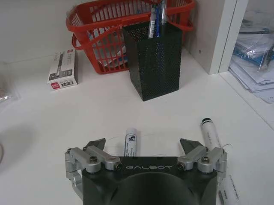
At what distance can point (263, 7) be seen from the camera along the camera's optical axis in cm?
49.3

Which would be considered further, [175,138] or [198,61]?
[198,61]

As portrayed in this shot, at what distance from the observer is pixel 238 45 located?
1.051 feet

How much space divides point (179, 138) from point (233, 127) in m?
0.08

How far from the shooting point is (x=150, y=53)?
24.1 cm

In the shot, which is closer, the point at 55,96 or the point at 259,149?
the point at 259,149

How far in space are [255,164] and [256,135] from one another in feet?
0.15

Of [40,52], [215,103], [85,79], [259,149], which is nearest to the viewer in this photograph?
[259,149]

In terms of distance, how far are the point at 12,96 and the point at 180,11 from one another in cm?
37.9

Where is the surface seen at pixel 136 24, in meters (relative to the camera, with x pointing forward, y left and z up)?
(0.281, -0.003, 0.135)

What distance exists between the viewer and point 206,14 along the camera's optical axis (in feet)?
0.97

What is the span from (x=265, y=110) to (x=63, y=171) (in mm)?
305

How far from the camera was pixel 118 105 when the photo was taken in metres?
0.30

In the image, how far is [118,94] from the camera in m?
0.32

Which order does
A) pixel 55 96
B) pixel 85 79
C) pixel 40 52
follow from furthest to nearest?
1. pixel 40 52
2. pixel 85 79
3. pixel 55 96

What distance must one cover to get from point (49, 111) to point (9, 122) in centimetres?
7.2

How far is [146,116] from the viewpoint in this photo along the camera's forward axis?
27.1 centimetres

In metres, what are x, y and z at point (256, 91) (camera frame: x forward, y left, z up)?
(0.279, -0.205, 0.020)

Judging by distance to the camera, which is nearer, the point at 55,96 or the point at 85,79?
the point at 55,96

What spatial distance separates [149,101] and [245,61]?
20.2 cm

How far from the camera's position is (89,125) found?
0.27m

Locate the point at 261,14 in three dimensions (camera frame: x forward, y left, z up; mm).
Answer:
(458, -349, 246)

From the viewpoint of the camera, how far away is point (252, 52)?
0.999 feet
